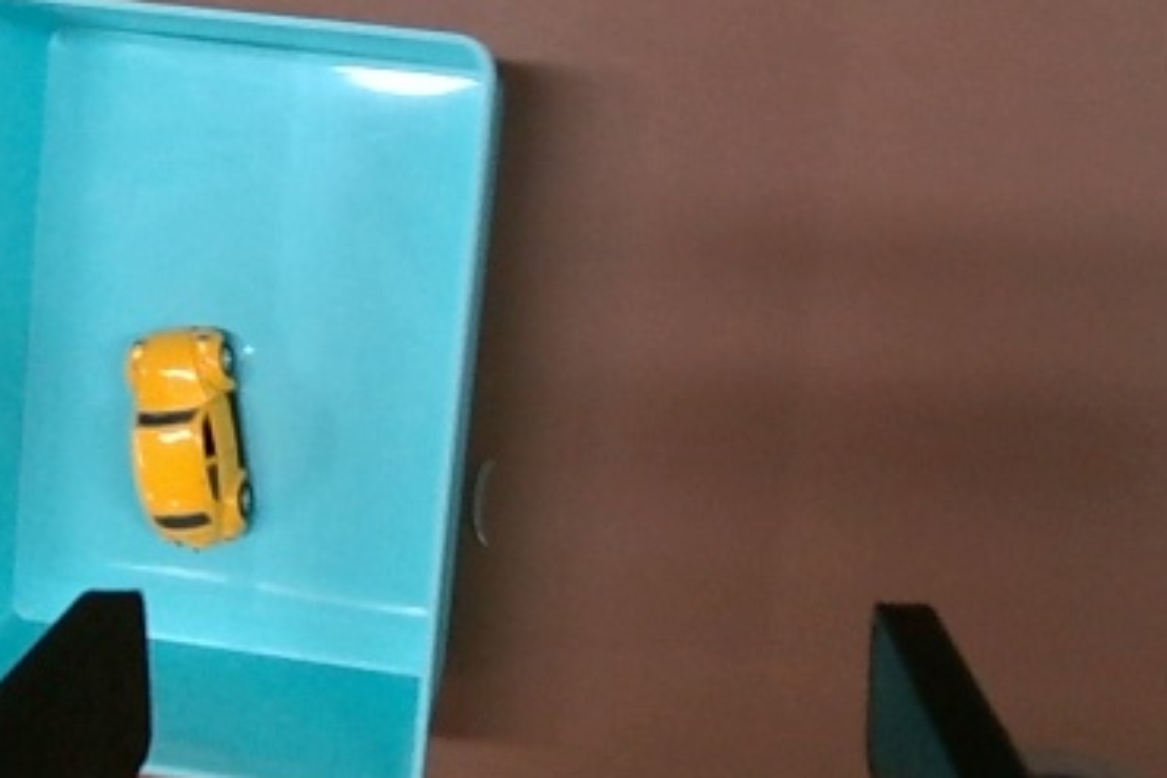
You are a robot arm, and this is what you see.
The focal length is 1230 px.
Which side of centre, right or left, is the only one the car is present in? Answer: left
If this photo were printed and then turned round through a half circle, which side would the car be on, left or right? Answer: right
